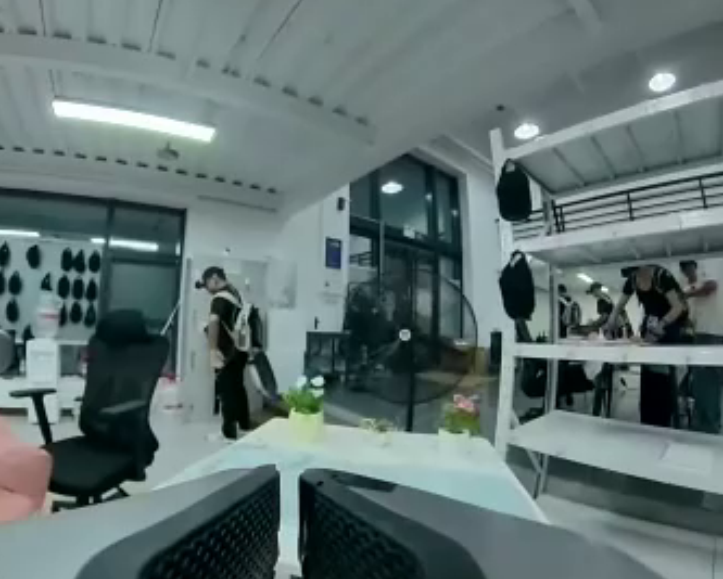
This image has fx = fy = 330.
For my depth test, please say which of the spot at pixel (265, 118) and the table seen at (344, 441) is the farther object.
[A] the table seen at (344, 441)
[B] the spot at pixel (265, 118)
[B] the spot at pixel (265, 118)
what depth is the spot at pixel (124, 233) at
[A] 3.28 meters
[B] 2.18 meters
[A] 3.28 meters
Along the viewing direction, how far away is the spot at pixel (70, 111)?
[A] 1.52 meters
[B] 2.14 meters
[A] 1.52 meters
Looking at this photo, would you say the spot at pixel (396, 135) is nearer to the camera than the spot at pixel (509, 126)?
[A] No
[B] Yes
[B] Yes
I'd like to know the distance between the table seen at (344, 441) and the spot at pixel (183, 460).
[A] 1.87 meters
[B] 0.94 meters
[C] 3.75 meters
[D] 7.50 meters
[A] 1.87 meters
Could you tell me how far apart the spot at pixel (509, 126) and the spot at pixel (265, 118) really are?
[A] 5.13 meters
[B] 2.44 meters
[A] 5.13 meters
